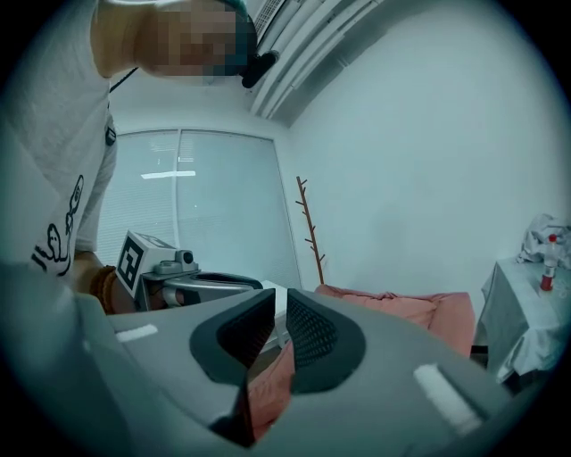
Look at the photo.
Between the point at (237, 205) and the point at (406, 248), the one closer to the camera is the point at (406, 248).
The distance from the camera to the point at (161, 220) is 906 mm.
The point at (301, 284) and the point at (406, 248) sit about 1120 mm from each other.
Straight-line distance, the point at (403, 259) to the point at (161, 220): 1948 mm.
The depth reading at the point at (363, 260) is 1080 mm.
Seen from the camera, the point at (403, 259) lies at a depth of 799 mm.
